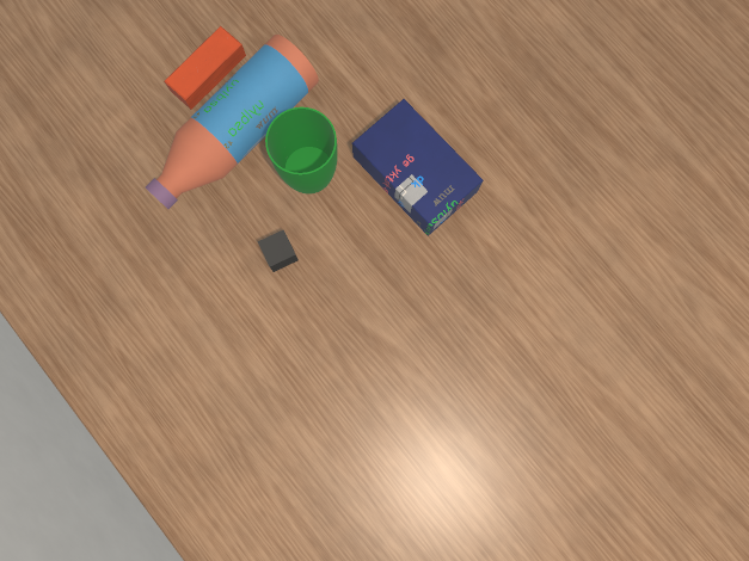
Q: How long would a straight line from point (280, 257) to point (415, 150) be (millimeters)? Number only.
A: 165
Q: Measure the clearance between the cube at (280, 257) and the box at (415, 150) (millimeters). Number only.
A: 105
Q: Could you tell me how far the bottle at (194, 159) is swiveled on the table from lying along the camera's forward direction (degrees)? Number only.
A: 40
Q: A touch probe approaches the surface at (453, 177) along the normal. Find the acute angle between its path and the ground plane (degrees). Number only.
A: 90
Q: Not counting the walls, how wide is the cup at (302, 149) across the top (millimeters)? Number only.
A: 61
